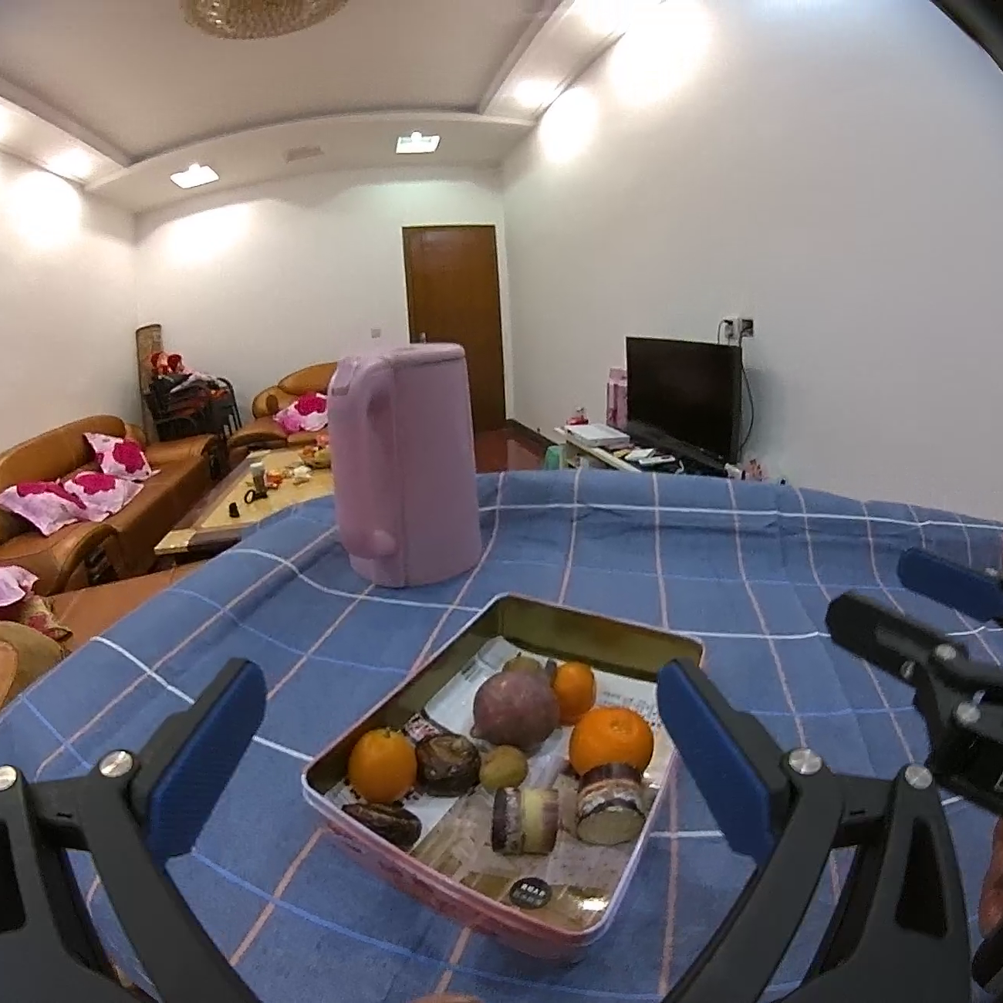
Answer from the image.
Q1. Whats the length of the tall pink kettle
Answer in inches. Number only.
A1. 8.4

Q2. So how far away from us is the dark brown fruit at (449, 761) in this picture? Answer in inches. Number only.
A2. 8.7

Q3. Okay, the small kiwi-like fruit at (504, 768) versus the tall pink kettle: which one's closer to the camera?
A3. small kiwi-like fruit

